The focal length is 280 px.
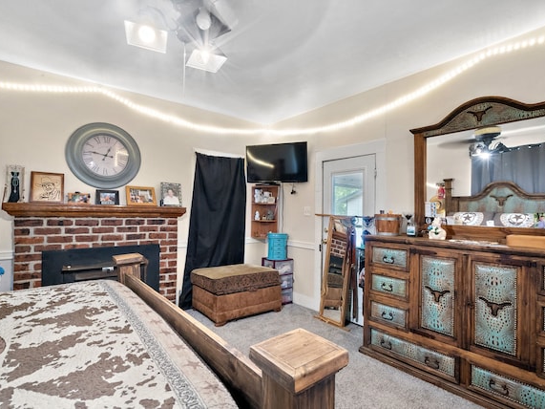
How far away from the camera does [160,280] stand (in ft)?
11.1

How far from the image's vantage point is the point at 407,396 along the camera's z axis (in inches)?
76.5

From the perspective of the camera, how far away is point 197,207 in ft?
12.1

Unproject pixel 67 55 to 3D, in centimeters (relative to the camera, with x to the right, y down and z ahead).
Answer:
(-185, -134, 256)

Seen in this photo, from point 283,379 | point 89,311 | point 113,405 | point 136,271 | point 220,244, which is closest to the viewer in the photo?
point 283,379

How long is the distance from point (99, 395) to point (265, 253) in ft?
12.1

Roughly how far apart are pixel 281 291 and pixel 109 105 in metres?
2.98

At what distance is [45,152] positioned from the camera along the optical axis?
2.83 m

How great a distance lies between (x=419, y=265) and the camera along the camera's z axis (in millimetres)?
2207

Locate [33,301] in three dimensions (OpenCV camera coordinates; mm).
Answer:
(-1186, 482, 1420)

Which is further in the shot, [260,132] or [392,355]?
[260,132]

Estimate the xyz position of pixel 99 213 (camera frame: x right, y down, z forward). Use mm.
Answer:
(-1792, 94, 2954)

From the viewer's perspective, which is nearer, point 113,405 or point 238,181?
point 113,405

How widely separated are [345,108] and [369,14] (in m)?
1.48

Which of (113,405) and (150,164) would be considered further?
(150,164)

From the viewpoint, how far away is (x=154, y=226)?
3.32 meters

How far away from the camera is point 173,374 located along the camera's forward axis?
730mm

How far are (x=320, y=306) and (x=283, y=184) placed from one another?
1750mm

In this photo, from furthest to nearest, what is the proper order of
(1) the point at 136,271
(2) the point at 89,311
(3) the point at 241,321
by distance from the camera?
(3) the point at 241,321, (1) the point at 136,271, (2) the point at 89,311

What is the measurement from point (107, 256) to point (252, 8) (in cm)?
272

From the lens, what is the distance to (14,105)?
8.88 ft

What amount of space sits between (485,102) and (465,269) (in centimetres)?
133

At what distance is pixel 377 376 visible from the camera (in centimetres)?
219
